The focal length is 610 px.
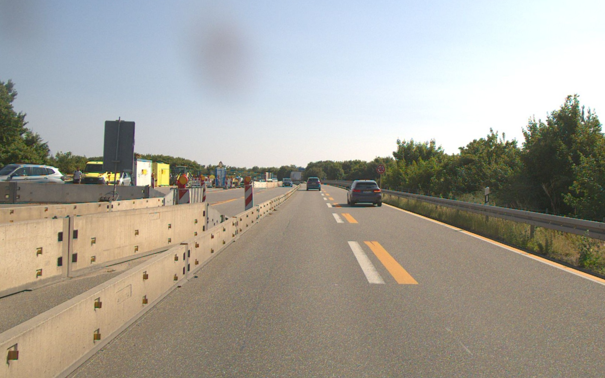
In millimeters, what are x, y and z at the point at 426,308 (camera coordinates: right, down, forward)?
(1496, 1381, 7315)

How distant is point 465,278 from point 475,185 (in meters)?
28.2

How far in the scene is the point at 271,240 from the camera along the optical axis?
49.5 feet

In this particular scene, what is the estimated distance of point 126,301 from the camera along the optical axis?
6131 millimetres

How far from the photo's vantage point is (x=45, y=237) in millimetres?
8564

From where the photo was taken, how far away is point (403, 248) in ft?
44.9

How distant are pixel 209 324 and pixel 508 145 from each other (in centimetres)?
3401

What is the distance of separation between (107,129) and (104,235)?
16252 mm

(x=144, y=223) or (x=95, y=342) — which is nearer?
(x=95, y=342)

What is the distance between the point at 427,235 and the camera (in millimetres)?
16598

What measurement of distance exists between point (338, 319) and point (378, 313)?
2.03ft

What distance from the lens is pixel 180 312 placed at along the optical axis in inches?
278

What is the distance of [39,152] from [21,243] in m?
56.3

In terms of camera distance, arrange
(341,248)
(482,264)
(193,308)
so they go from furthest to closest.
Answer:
(341,248), (482,264), (193,308)

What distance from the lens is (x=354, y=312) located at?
706cm

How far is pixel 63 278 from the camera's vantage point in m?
9.02

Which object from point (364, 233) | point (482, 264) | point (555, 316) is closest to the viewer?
point (555, 316)

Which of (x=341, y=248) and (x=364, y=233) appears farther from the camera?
(x=364, y=233)

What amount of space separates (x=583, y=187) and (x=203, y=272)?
14.2 meters

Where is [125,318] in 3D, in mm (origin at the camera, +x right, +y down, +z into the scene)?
(-1730, 1205, 6061)

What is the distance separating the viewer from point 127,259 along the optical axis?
36.0 ft

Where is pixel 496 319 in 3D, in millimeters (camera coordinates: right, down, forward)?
(2178, 1402, 6767)

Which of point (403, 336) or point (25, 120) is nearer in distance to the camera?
point (403, 336)
